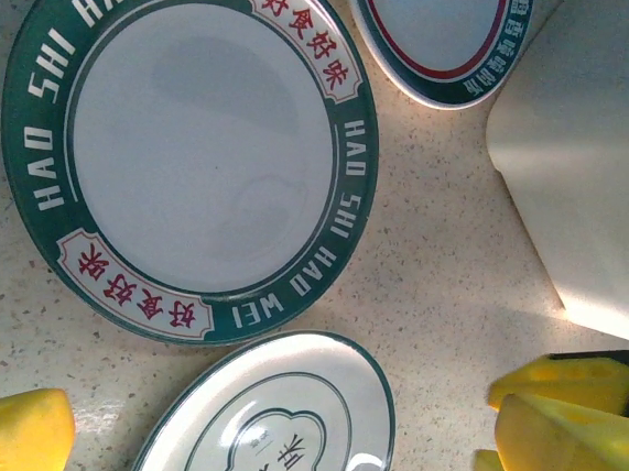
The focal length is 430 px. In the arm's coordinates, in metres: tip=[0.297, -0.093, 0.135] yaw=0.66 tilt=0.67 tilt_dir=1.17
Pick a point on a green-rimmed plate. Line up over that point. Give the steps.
Green-rimmed plate: pixel (194, 160)
Where the gripper would land: (137, 303)
Error right in the image ≈ 0.032 m
Error up in the image ≈ 0.061 m
Image right, in the arm's axes = (cos(yaw), sin(yaw)) = (cos(0.66), sin(0.66)) = (0.790, 0.613)
Image up, in the arm's axes = (-sin(yaw), cos(yaw)) = (-0.613, 0.790)
Move = error right × image right + error up × image up = 0.032 × (0.790, 0.613) + 0.061 × (-0.613, 0.790) = (-0.012, 0.068) m
New position = tip + move = (0.297, -0.093) + (-0.012, 0.068) = (0.285, -0.025) m
Length of the move = √((-0.012)² + 0.068²) = 0.069 m
Lined up before the move (within 0.02 m)? 0.069 ≥ 0.02, so no
